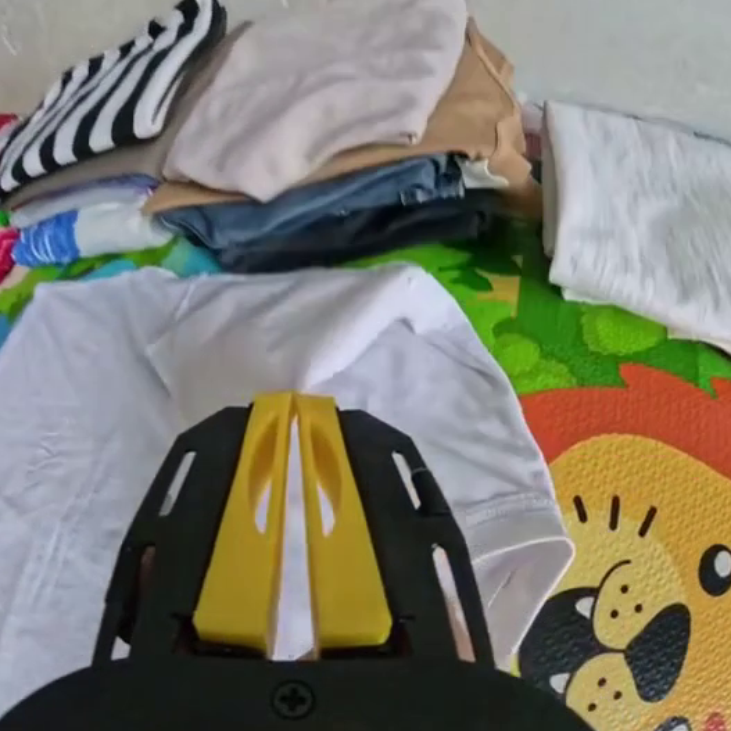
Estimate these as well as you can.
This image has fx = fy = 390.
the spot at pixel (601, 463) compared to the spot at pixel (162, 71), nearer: the spot at pixel (601, 463)
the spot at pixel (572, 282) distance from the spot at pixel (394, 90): 23.1 centimetres
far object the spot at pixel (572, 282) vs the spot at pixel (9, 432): the spot at pixel (9, 432)
